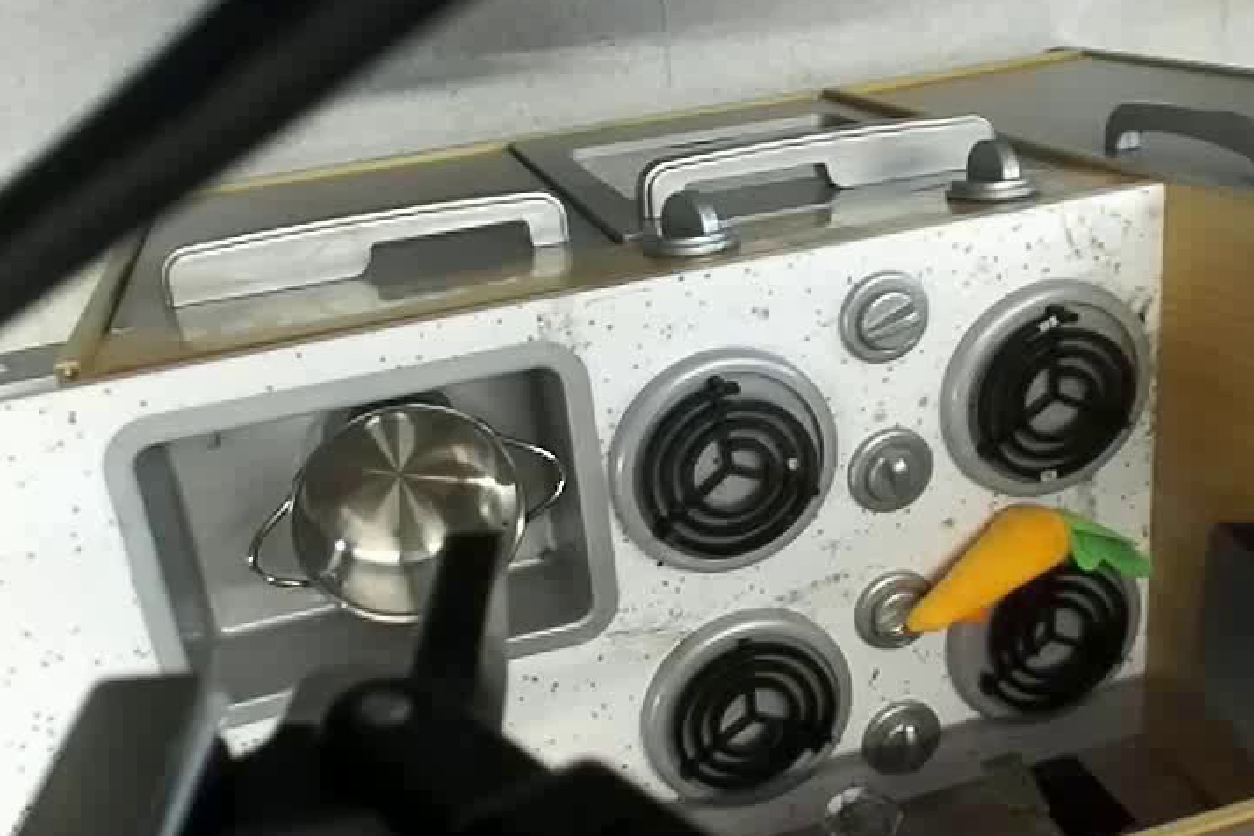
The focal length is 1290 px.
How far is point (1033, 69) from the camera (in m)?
1.30
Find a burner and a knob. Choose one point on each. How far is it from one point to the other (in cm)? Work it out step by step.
Burner: at (724, 431), depth ≈ 75.0 cm
Knob: at (889, 304), depth ≈ 75.0 cm
Difference across the image ≈ 12.1 cm
Depth difference = 75.0 - 75.0 = 0.0 cm
Straight-line distance = sqrt(difference across the image^2 + depth difference^2) = sqrt(12.1^2 + 0.0^2) = 12.1 cm
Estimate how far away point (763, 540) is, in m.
0.77
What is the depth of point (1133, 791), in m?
0.83
